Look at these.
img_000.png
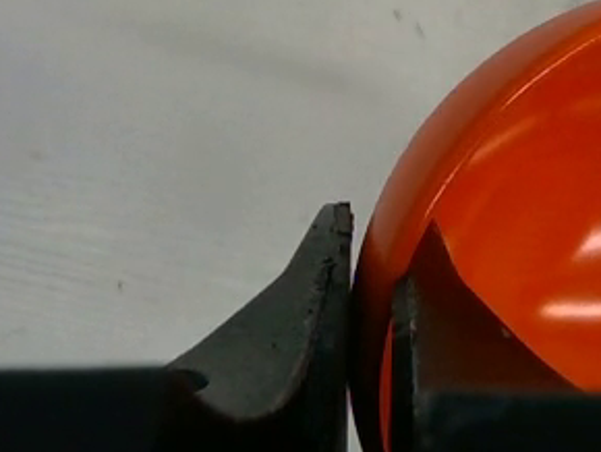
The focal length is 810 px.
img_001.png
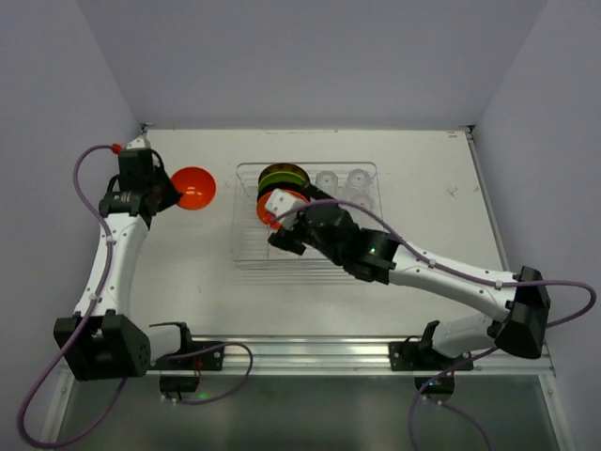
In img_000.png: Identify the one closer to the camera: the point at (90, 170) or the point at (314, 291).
The point at (314, 291)
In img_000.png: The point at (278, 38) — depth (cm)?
33.2 cm
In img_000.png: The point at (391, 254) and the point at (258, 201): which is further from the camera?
The point at (258, 201)
